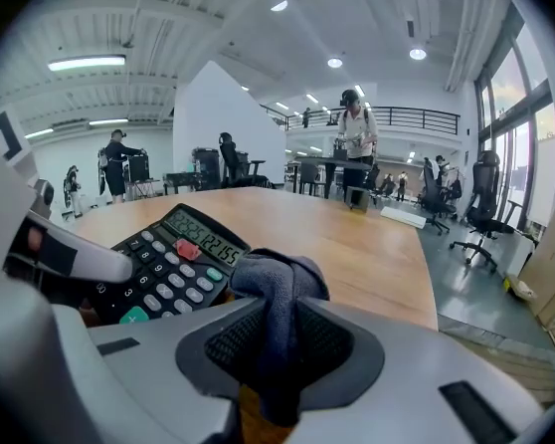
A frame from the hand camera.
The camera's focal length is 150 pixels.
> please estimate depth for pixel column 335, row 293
16.0 centimetres
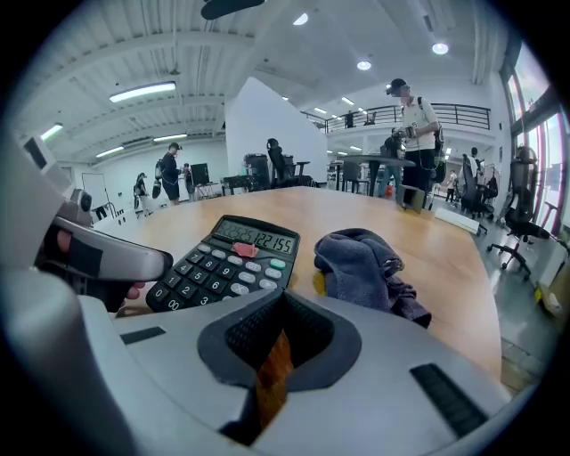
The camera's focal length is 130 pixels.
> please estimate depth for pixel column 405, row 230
26.5 centimetres
